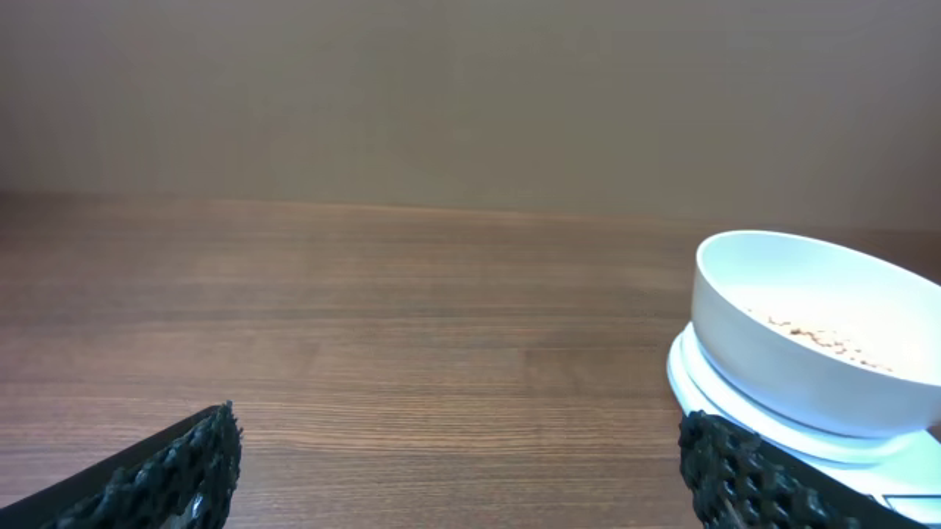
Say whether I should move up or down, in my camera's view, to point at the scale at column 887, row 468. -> down
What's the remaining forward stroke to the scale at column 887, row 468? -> 12.7 cm
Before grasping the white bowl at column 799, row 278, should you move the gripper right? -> yes
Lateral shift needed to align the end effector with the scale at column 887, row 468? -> 24.4 cm right
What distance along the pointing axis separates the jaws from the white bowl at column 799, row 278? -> 25.6 cm
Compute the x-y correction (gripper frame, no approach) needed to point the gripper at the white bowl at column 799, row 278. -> 25.5 cm right, 9.9 cm down
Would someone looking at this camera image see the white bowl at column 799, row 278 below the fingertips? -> no
